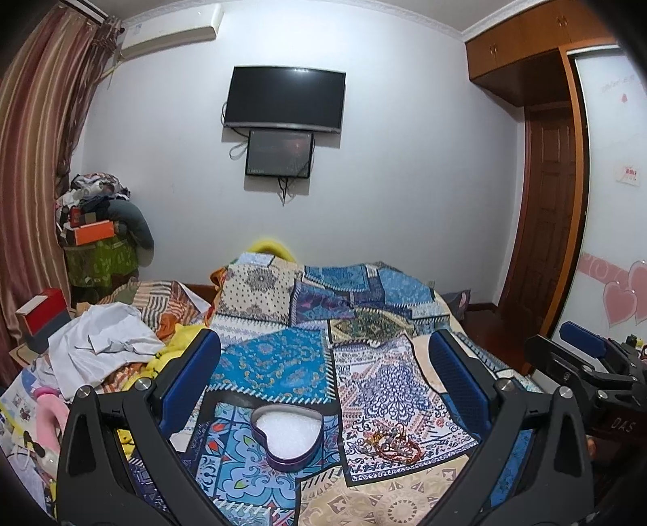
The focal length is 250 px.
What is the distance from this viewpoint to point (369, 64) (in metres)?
1.317

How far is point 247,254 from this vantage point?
931mm

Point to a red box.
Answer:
[41,316]

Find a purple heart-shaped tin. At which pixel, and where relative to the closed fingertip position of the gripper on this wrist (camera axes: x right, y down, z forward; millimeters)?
(288, 439), offset (-46, 198, 131)

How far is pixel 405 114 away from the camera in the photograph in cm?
146.1

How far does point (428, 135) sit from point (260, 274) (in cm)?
154.6

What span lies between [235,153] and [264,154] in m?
0.211

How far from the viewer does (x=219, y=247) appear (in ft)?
5.149

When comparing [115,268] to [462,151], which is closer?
[115,268]

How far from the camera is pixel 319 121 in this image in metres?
1.357

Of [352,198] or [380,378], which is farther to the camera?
[352,198]

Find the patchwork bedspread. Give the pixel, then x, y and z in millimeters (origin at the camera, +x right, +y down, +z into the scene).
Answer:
[283,360], at (-76, 188, 438)

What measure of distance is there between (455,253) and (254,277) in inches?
66.09

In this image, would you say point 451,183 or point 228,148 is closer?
point 228,148

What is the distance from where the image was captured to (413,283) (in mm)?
920

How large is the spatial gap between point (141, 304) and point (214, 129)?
115.1 cm

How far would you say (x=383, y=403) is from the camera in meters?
0.309

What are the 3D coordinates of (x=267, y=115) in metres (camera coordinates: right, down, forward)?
(-0.345, -0.883, 1.301)

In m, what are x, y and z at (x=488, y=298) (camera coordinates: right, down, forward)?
(1.625, 0.373, 2.050)

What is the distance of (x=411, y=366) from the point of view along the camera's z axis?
0.397 meters

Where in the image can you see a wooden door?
(546, 227)
